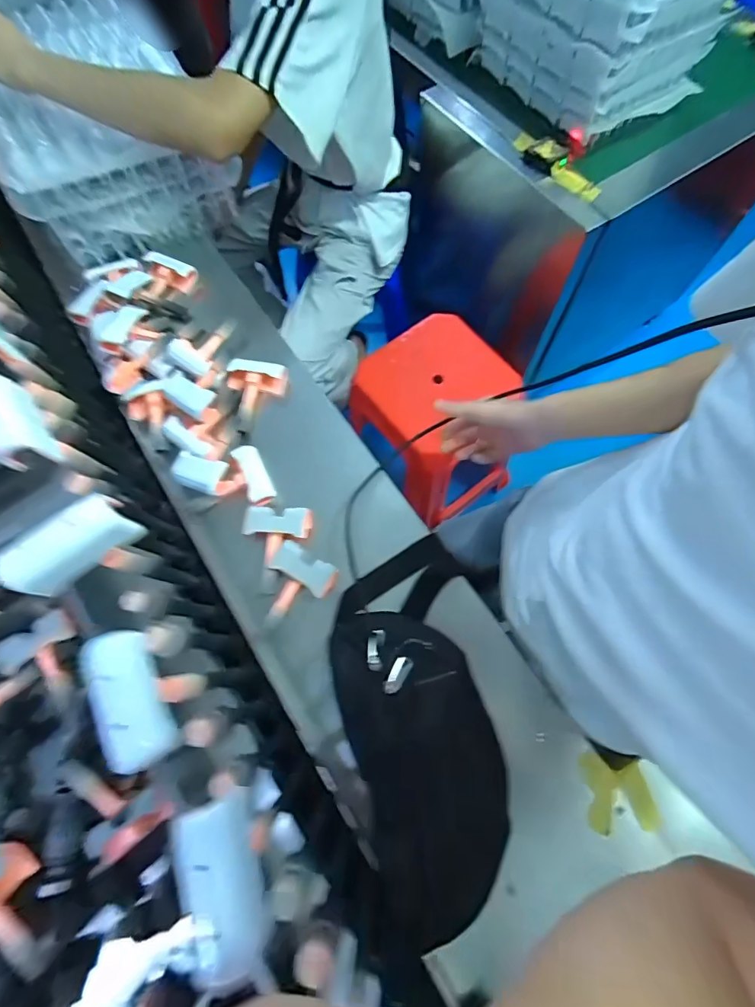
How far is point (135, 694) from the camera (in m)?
0.26
